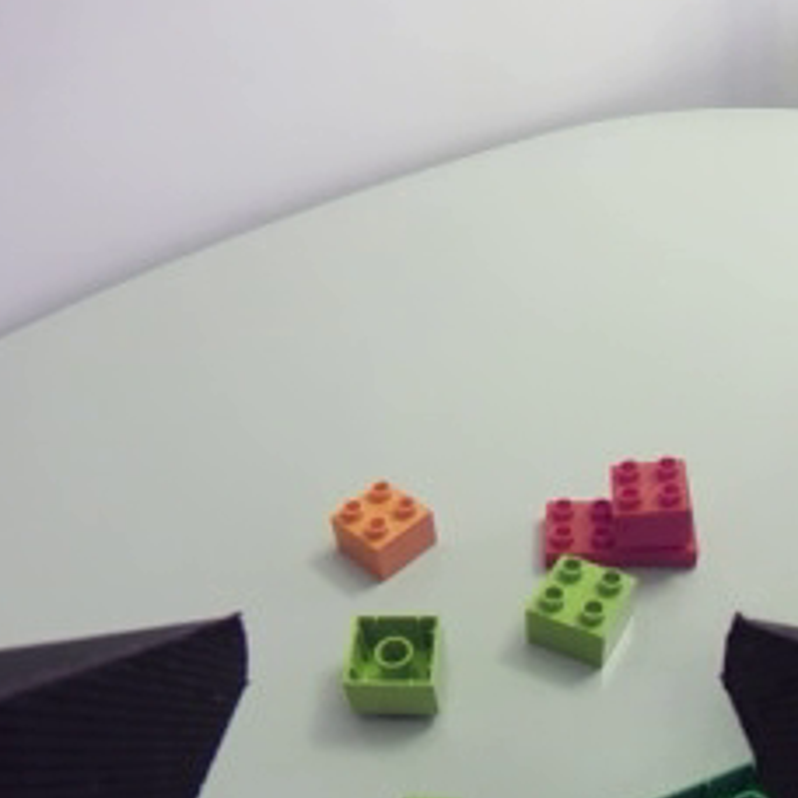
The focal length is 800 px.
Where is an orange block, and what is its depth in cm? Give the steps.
Pixel: (383, 523)
Opposite edges: (349, 555), (417, 501)
Size in the image = sqrt((417 - 349)^2 + (555 - 501)^2) = 87 px
Actual size: about 3.7 cm
Distance = focal length * actual size / size in the image = 800 * 3.7 / 87 = 34.0 cm
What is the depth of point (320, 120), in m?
0.673
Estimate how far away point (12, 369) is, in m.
0.504
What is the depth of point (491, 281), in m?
0.539
